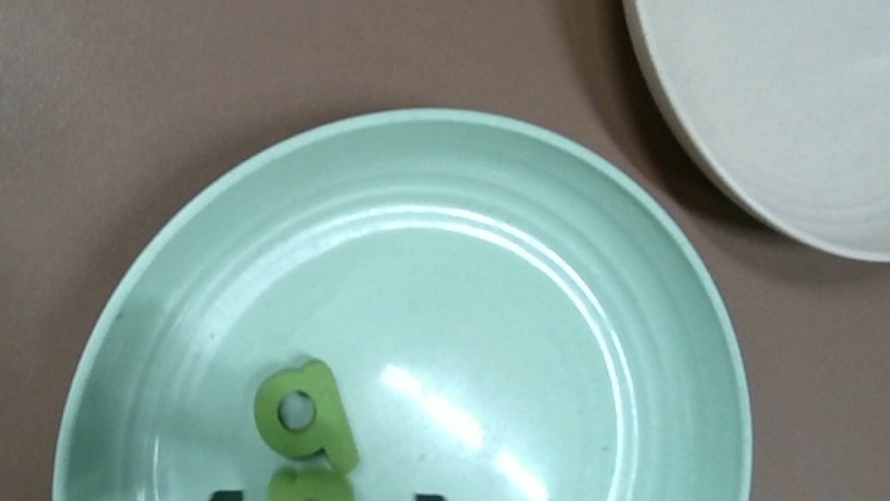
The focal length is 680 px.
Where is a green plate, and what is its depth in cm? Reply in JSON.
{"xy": [519, 329], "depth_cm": 21.3}
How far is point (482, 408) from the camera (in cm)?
21.1
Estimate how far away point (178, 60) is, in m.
0.191
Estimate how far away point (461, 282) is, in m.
0.208
